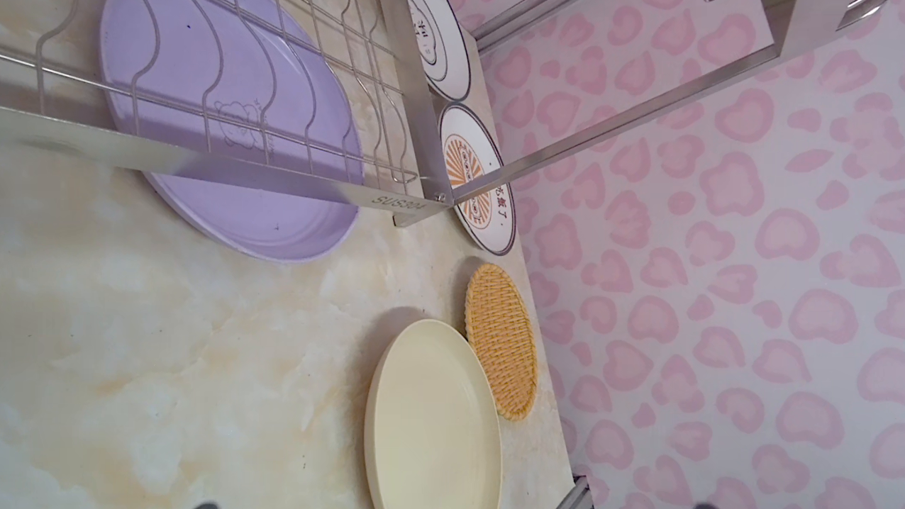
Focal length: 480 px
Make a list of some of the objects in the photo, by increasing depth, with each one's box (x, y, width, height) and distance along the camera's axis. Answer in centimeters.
1. woven basket: [465, 264, 73, 157]; 60.2 cm
2. white plate with yellow rim: [440, 104, 76, 152]; 66.7 cm

